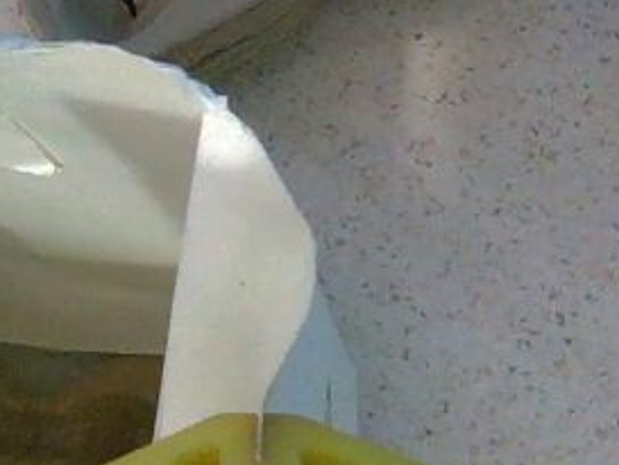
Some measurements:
The depth at pixel (497, 234) is 33.8 centimeters.
Relative to the camera, pixel (171, 447) sits at a depth of 8.3 centimeters.
In this photo, of pixel (177, 5) and pixel (561, 309), the more distant one is pixel (561, 309).
Comparing pixel (282, 266) with pixel (289, 53), the nearer to the camera is pixel (282, 266).
As far as I can tell, pixel (518, 348) is 32.9 centimeters from the camera.
From pixel (177, 5) to pixel (289, 53) it is 8.5 centimeters.
